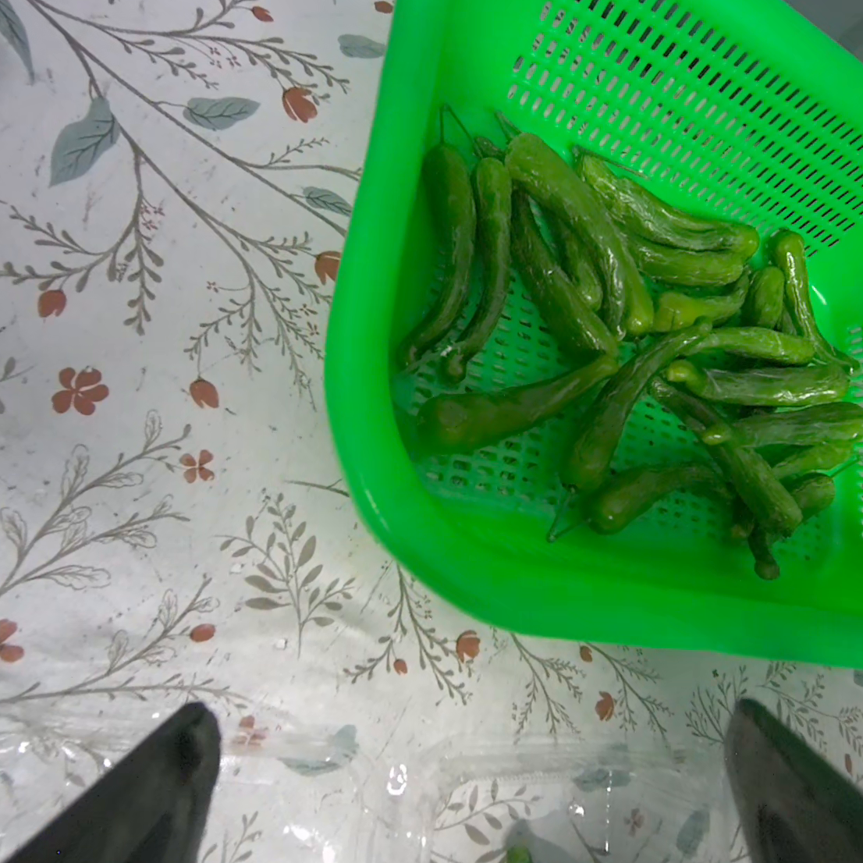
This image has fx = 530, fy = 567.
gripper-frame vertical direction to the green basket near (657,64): up
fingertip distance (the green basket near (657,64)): 28cm
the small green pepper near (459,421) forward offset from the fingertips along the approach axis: 13cm
